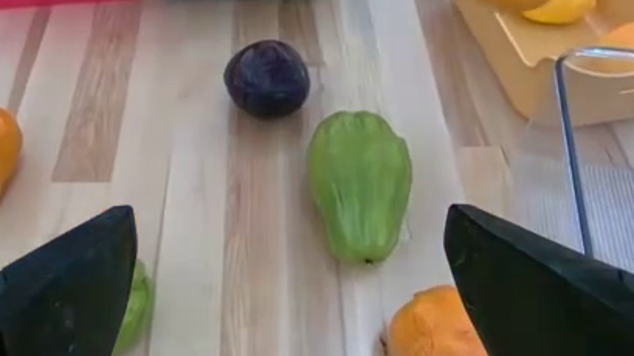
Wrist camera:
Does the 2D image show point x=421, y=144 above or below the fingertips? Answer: Point x=421, y=144 appears above the fingertips in the 2D image.
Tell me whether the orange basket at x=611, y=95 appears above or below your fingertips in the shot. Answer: The orange basket at x=611, y=95 appears above the fingertips in the shot.
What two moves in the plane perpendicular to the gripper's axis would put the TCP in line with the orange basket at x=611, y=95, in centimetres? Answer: Go 24.3 cm to the right and 3.3 cm down.
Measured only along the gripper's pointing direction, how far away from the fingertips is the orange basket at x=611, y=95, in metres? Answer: 0.244 m ahead.
